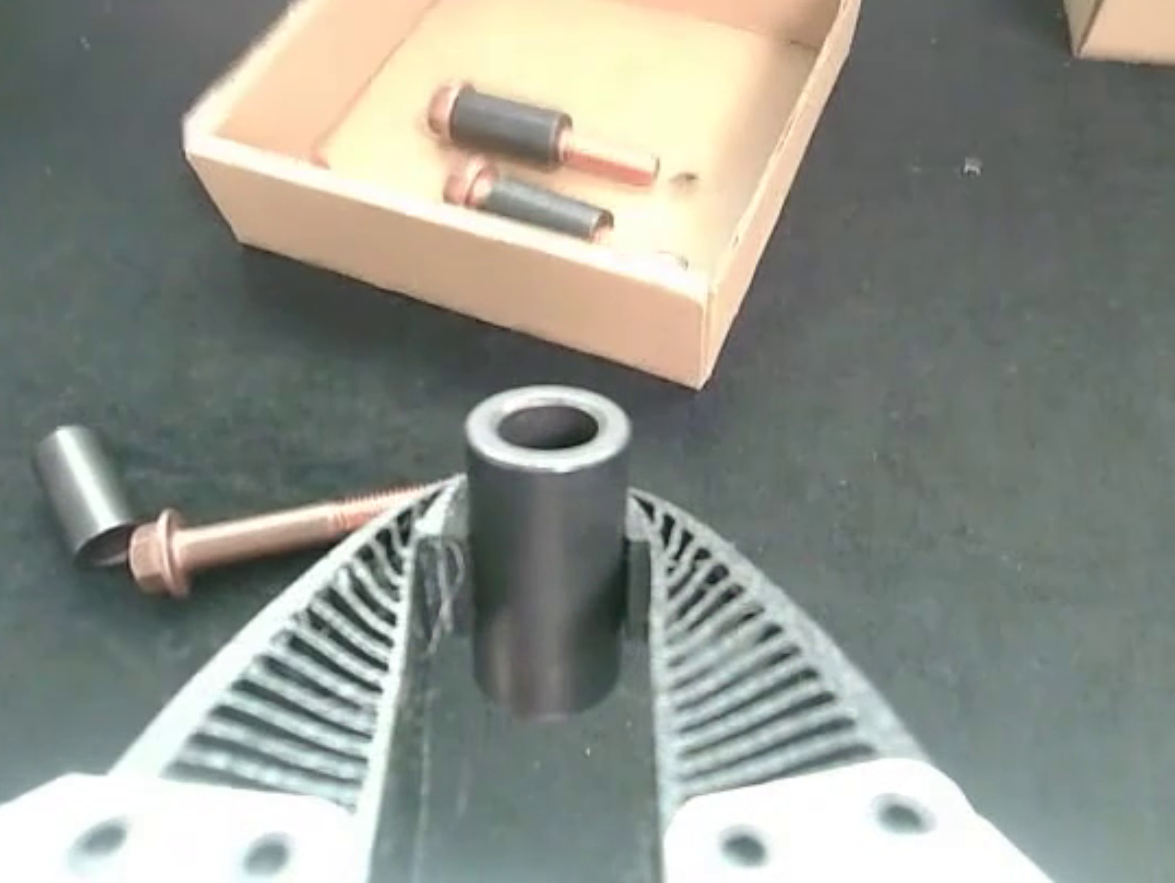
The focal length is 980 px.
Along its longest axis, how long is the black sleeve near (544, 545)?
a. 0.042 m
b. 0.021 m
a
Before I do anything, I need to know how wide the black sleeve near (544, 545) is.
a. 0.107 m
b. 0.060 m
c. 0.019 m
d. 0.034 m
c
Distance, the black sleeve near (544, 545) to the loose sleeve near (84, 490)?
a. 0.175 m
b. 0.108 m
a
